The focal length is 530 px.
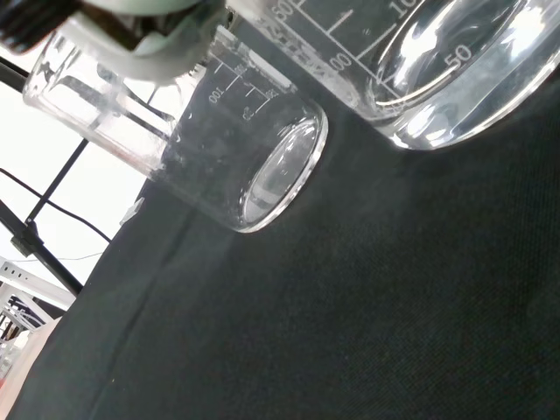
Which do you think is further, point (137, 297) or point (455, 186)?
point (137, 297)

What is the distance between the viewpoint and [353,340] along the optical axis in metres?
0.12

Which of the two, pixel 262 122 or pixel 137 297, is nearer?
pixel 262 122

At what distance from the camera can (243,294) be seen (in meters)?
0.19

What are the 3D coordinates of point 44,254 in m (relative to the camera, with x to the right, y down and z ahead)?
(-0.306, 0.056, 0.693)

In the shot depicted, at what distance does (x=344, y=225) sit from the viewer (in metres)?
0.16

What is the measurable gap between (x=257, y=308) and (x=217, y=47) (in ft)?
0.31

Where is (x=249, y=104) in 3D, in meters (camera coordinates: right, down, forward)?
(-0.013, -0.041, 0.205)

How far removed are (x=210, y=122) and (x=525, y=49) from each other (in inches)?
4.57

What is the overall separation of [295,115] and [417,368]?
0.13 metres

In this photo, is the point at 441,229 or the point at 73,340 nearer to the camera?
the point at 441,229

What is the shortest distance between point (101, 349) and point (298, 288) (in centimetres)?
18.8

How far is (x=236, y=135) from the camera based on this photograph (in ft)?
0.68

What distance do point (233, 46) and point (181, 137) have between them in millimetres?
39

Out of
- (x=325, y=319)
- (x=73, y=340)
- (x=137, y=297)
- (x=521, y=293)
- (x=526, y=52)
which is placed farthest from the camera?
(x=73, y=340)

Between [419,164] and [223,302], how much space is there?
0.09 meters

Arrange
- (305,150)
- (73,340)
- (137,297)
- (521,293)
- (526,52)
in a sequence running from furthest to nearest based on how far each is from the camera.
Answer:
(73,340) → (137,297) → (305,150) → (526,52) → (521,293)

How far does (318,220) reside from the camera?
0.17 meters

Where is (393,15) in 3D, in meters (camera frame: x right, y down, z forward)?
(0.024, -0.042, 0.115)

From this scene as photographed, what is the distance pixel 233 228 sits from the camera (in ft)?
0.72

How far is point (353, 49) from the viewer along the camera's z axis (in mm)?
121

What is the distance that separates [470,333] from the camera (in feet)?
0.32

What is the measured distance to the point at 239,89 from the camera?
20.2cm
